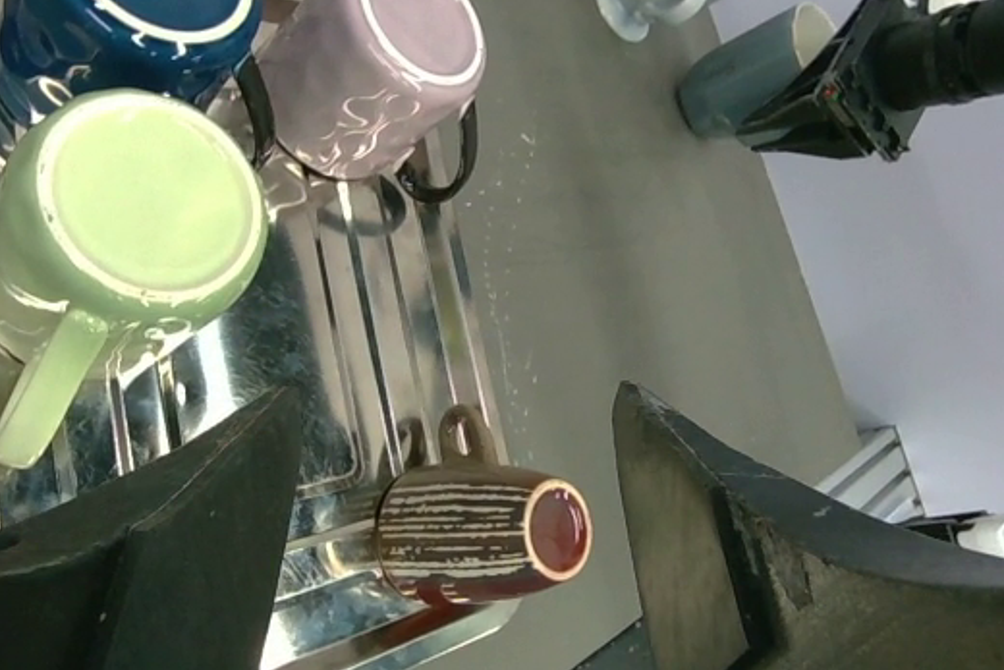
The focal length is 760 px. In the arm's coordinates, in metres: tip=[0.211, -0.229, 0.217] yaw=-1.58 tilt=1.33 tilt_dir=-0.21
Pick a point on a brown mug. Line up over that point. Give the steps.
Brown mug: at (472, 530)
Where the gripper would land: (141, 509)
Gap right in the picture: about 0.119 m
Gap up in the picture: about -0.005 m
Picture right, in the arm's axes = (cos(yaw), sin(yaw)) = (cos(-1.58), sin(-1.58)) = (-0.009, -1.000)
Picture up, in the arm's axes = (-sin(yaw), cos(yaw)) = (1.000, -0.009)
Move = gap right * picture right + gap up * picture up = 0.119 * (-0.009, -1.000) + (-0.005) * (1.000, -0.009) = (-0.006, -0.119) m
Goal = tip + move = (0.211, -0.229) + (-0.006, -0.119) = (0.205, -0.348) m
Length of the move = sqrt((-0.006)^2 + (-0.119)^2) = 0.119 m
Lined up before the move (within 0.02 m)? 0.119 >= 0.02, so no
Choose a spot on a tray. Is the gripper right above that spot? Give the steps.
Tray: at (356, 315)
Where the gripper would land: (141, 509)
Gap right in the picture: about 0.091 m
Gap up in the picture: about 0.104 m
Picture right, in the arm's axes = (cos(yaw), sin(yaw)) = (cos(-1.58), sin(-1.58)) = (-0.009, -1.000)
Picture up, in the arm's axes = (-sin(yaw), cos(yaw)) = (1.000, -0.009)
Move = gap right * picture right + gap up * picture up = 0.091 * (-0.009, -1.000) + 0.104 * (1.000, -0.009) = (0.103, -0.092) m
Goal = tip + move = (0.211, -0.229) + (0.103, -0.092) = (0.314, -0.321) m
Length of the move = sqrt(0.103^2 + (-0.092)^2) = 0.138 m
Lined up (within 0.02 m)? 0.138 >= 0.02, so no
